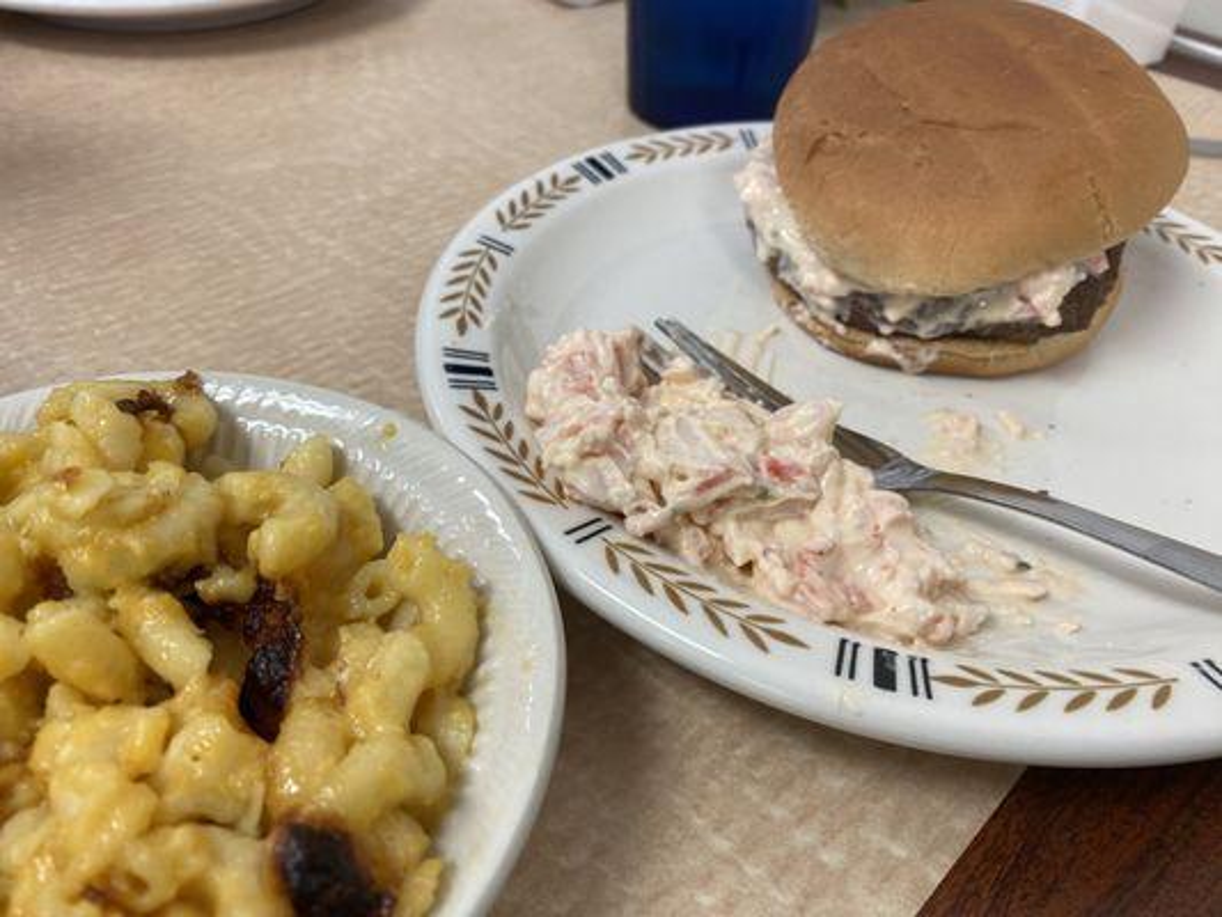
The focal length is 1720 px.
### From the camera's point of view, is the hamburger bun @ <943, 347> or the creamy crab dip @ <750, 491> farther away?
The hamburger bun, it's more distant.

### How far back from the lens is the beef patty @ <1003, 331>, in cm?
Depth: 48 centimeters.

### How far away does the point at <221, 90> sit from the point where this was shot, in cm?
Its depth is about 63 centimeters.

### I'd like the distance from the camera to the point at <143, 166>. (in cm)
Approximately 57 centimeters.

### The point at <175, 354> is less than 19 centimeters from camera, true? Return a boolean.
False

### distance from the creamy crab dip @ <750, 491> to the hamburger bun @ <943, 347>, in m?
About 0.11 meters.

